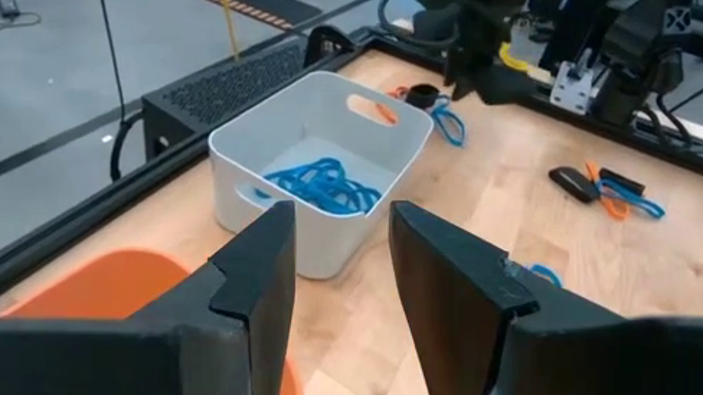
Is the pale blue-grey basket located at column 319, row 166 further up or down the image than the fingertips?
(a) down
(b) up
(b)

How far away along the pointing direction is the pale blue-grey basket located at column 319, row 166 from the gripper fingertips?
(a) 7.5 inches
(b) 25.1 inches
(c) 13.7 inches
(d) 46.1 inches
(c)

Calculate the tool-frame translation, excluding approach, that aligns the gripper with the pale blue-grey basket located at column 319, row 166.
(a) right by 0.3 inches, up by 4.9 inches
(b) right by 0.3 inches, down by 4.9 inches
(b)

